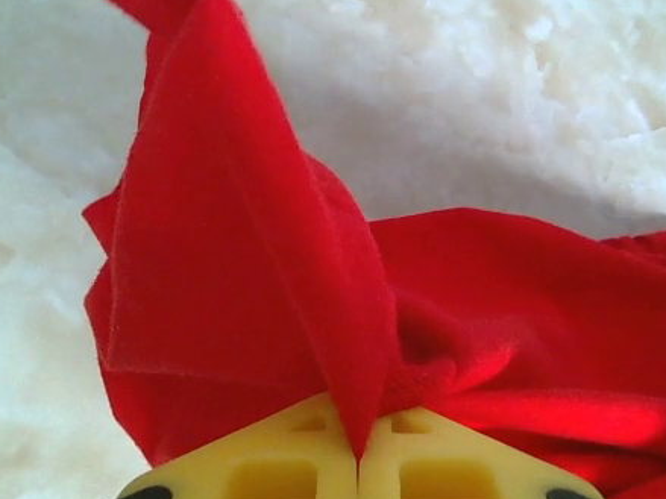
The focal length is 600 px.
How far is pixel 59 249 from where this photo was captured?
261mm

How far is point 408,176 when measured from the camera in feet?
1.064

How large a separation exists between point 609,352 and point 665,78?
0.710 feet

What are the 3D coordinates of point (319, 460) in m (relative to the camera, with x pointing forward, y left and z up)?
(0.073, 0.002, -0.025)

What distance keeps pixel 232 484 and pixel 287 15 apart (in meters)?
0.288

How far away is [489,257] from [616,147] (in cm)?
14.1

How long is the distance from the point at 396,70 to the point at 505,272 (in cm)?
12.8

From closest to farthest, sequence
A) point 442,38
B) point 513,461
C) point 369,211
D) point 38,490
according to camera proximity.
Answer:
point 513,461 → point 38,490 → point 369,211 → point 442,38

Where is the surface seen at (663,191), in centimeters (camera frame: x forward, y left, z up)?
(38.7, -22.1, 3.8)

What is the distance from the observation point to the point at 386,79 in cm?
32.9

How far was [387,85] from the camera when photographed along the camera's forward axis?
32.9 cm

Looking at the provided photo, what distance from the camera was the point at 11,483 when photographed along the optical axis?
0.243 metres

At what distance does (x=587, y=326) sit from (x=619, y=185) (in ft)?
0.357

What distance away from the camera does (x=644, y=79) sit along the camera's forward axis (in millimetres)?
399

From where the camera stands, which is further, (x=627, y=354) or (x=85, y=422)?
(x=627, y=354)

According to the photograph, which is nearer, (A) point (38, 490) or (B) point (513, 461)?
(B) point (513, 461)

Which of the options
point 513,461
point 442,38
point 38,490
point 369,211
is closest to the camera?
point 513,461

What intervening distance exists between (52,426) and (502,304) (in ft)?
0.703

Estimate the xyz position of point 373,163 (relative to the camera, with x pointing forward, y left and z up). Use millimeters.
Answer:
(319, -22, 47)

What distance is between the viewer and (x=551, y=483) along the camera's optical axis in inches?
2.63

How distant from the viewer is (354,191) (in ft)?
1.024

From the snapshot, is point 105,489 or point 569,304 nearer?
point 105,489

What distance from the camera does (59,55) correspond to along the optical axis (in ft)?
0.899
